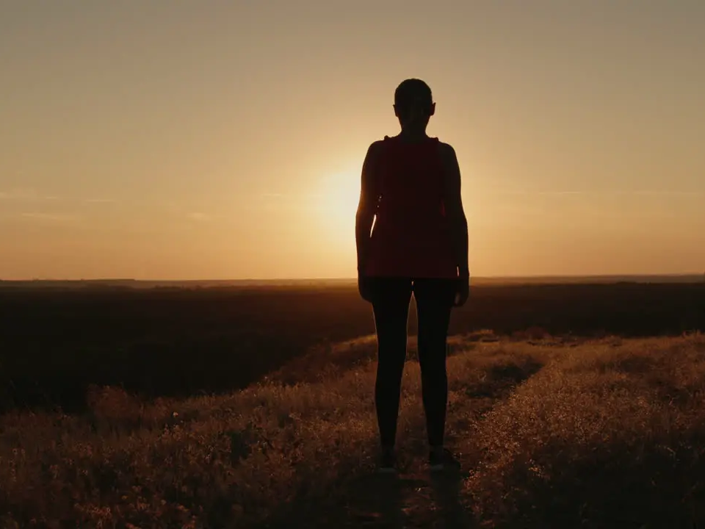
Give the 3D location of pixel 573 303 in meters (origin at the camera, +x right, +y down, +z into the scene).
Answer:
(23.49, 4.09, 79.32)

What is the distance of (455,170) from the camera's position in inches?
180

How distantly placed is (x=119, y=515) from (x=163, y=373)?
30.7m

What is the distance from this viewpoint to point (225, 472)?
4.43 meters

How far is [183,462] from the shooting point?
4.68 metres

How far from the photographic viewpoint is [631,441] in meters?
4.43

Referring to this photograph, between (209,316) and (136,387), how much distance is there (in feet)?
146

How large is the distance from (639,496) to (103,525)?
2.66 meters

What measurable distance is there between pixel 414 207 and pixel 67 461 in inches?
110

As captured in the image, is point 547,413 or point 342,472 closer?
point 342,472

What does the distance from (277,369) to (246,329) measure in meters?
22.9

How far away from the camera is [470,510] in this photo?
147 inches

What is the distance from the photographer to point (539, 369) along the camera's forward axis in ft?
39.3

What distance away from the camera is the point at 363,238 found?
4.53m

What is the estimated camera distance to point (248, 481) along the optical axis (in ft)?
13.8

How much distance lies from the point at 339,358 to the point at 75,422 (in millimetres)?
17266

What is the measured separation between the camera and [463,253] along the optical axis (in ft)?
14.9

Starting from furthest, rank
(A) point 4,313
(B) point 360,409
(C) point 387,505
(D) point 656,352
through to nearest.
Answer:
(A) point 4,313, (D) point 656,352, (B) point 360,409, (C) point 387,505

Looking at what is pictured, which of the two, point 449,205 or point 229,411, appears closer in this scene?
point 449,205

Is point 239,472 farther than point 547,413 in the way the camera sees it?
No

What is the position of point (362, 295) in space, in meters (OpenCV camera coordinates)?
(0.06, 0.20, 4.71)

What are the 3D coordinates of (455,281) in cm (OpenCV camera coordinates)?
(63, 11, 455)

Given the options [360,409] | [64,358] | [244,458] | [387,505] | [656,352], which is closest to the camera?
[387,505]
